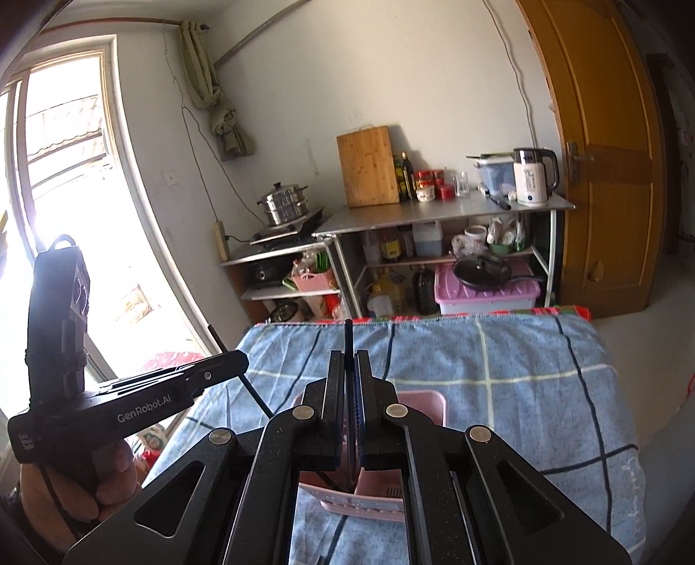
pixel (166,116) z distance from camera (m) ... 1.00
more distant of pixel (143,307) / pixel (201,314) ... pixel (143,307)
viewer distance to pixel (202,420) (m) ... 0.42
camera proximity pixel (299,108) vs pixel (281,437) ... pixel (281,437)
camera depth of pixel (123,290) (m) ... 2.86
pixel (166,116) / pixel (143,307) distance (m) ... 3.28
